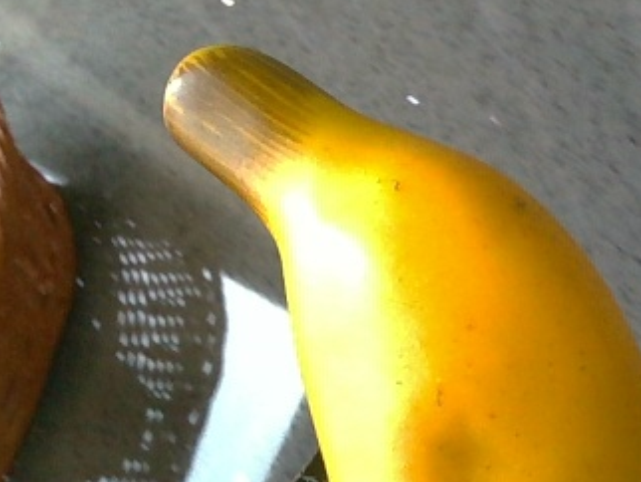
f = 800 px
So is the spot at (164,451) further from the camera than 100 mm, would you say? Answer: yes
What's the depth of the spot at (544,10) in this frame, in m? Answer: ~0.319 m
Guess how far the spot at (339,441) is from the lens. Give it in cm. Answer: ~8.1 cm
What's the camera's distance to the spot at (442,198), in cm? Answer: ~8.7 cm
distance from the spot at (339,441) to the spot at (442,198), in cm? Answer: ~2.9 cm
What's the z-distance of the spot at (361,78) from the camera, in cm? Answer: ~35.3 cm
